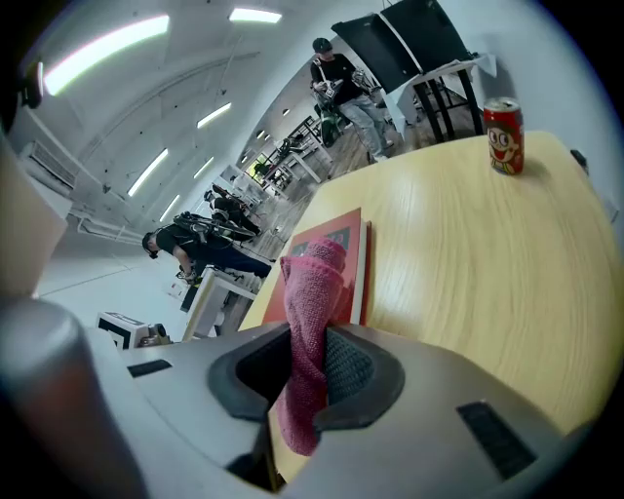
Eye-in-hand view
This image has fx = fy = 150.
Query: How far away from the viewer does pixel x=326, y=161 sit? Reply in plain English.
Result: The depth of pixel x=326, y=161 is 116 in.
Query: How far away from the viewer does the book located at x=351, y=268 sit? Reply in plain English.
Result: The depth of the book located at x=351, y=268 is 7 in.
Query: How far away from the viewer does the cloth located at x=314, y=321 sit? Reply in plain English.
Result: The depth of the cloth located at x=314, y=321 is 3 in.
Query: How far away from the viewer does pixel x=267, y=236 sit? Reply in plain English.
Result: The depth of pixel x=267, y=236 is 112 in.
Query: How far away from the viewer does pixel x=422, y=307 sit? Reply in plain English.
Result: The depth of pixel x=422, y=307 is 5 in.
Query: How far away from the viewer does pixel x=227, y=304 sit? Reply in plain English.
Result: The depth of pixel x=227, y=304 is 95 in.
